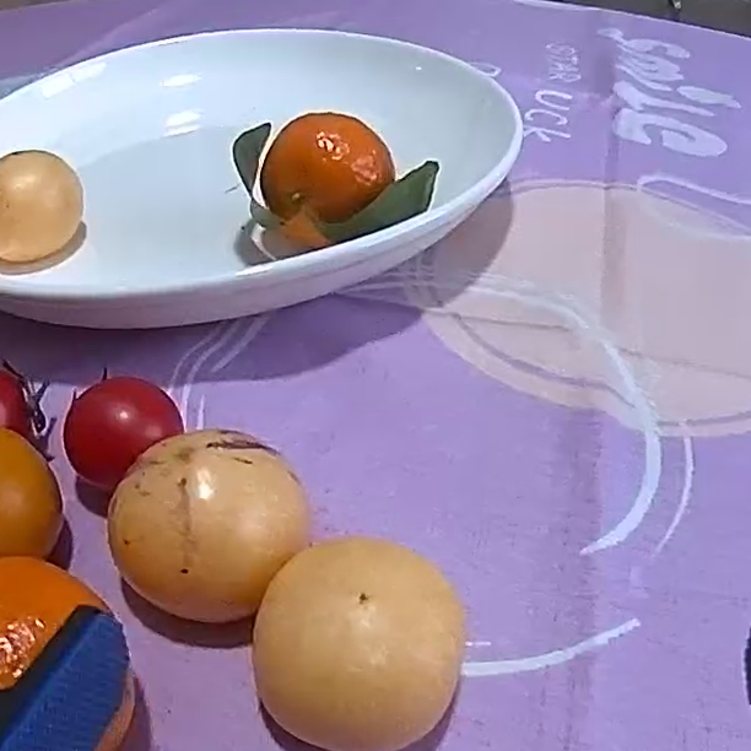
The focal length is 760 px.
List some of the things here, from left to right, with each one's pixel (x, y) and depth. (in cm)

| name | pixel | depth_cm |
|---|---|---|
| red cherry tomato | [106, 428] | 17.6 |
| round yellow fruit | [200, 527] | 14.7 |

